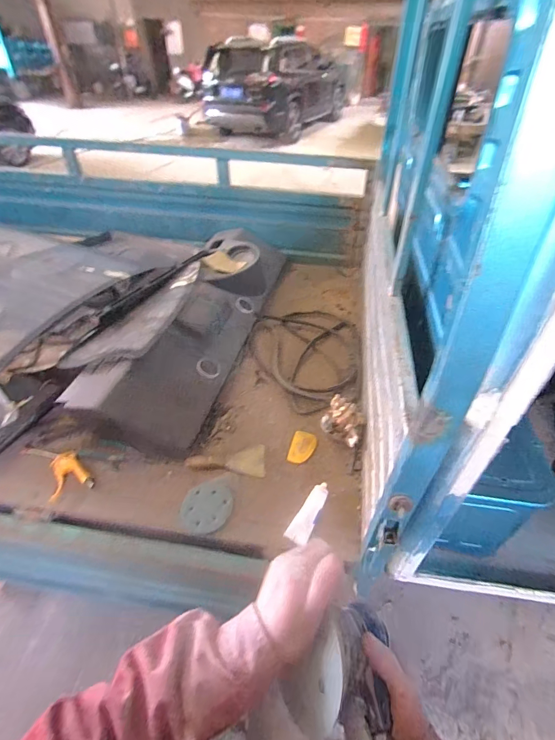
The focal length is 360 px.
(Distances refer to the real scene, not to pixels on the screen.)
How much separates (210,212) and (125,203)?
501mm

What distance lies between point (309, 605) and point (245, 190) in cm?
178.8

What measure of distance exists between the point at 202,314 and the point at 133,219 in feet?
3.540

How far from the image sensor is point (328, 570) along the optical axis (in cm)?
36.5

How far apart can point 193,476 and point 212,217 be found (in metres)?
1.386

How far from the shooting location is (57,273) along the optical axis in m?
1.419

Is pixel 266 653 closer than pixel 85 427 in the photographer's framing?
Yes

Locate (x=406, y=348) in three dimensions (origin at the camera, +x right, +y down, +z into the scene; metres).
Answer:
(0.246, -0.044, 0.666)

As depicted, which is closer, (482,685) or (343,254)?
(482,685)

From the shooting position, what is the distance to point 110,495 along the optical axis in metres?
0.938

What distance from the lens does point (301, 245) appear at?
1.890m

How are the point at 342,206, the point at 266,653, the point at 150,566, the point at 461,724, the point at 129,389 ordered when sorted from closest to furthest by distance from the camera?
1. the point at 266,653
2. the point at 150,566
3. the point at 129,389
4. the point at 461,724
5. the point at 342,206

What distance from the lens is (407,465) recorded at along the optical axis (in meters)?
0.536

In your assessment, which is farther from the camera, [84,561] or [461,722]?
[461,722]

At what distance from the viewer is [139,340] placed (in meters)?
1.106

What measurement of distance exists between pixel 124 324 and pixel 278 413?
57.2 centimetres

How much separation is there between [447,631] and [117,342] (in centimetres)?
146.3

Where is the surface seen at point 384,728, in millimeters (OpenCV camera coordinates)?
(104, 344, 366)

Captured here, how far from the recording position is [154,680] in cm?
35.3

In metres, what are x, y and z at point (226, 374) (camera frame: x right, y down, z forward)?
(-0.163, 0.007, 1.177)

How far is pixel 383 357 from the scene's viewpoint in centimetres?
81.8

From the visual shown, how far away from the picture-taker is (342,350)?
126.0 cm

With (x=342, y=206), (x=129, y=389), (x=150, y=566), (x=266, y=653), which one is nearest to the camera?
(x=266, y=653)
